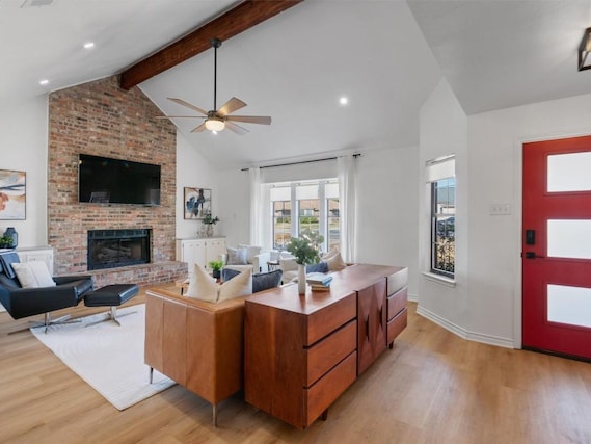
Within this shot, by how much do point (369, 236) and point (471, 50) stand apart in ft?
11.3

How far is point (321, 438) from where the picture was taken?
1.88 metres

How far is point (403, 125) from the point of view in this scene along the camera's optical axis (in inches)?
186

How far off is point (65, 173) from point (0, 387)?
156 inches

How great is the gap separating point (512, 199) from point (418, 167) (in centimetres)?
193

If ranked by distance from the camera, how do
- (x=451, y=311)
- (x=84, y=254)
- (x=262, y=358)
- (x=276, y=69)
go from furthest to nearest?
1. (x=84, y=254)
2. (x=276, y=69)
3. (x=451, y=311)
4. (x=262, y=358)

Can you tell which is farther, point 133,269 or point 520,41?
point 133,269

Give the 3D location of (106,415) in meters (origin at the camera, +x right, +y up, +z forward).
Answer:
(-1.33, -1.36, 2.08)

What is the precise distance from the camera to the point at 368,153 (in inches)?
218

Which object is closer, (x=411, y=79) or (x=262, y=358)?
(x=262, y=358)

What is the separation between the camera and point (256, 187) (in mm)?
7078

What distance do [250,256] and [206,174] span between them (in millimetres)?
2930

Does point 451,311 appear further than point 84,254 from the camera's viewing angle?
No

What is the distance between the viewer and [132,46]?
164 inches

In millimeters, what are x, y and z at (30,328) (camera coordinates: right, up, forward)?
(-3259, -1303, 3625)

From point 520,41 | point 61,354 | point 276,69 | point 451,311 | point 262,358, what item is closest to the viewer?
point 262,358

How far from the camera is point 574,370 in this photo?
107 inches

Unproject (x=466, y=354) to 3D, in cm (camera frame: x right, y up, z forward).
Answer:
(175, -135, 305)

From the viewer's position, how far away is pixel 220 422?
2.03 metres

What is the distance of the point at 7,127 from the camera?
4605 mm

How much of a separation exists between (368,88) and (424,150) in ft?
3.92

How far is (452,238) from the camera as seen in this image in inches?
156

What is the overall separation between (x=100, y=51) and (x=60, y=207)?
2.85m
